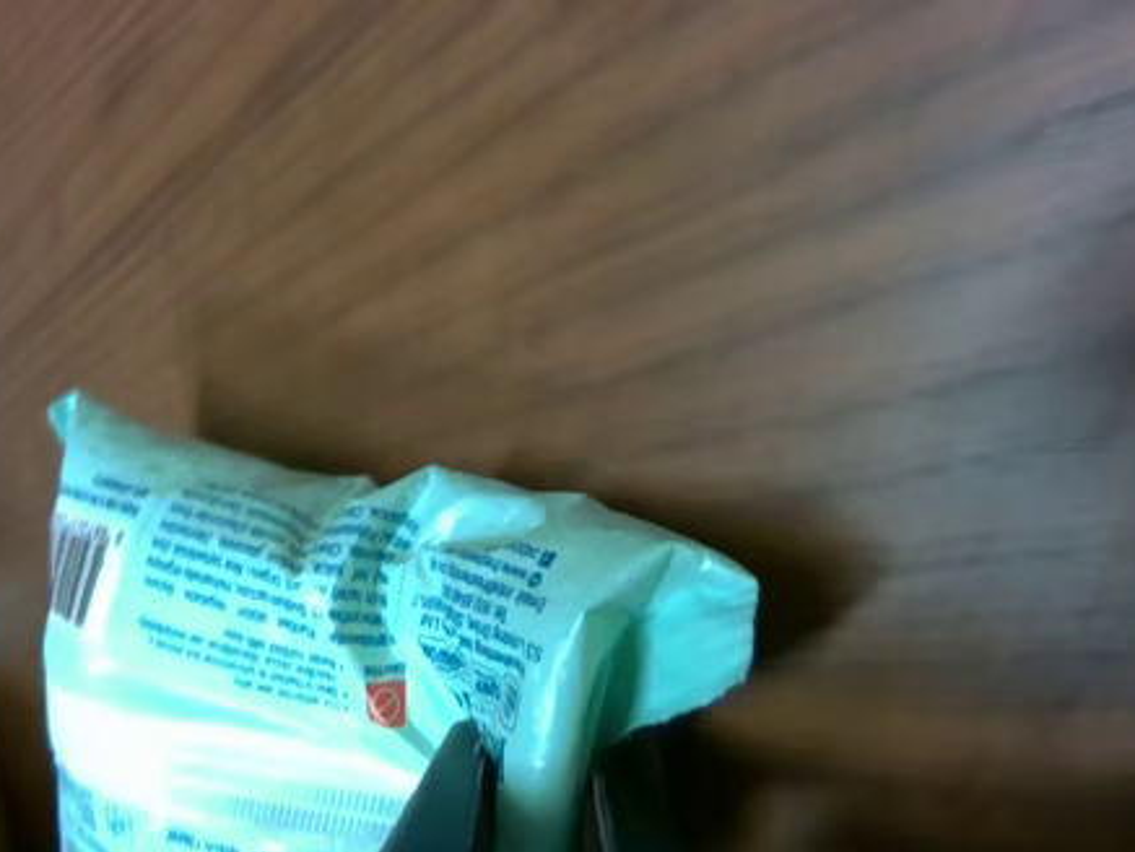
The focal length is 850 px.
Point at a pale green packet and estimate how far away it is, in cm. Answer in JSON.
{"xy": [299, 614], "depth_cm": 10.3}
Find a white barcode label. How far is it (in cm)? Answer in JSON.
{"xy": [81, 541], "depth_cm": 11.5}
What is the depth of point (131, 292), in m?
0.174
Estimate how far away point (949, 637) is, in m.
0.082
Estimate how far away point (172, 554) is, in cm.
10.9
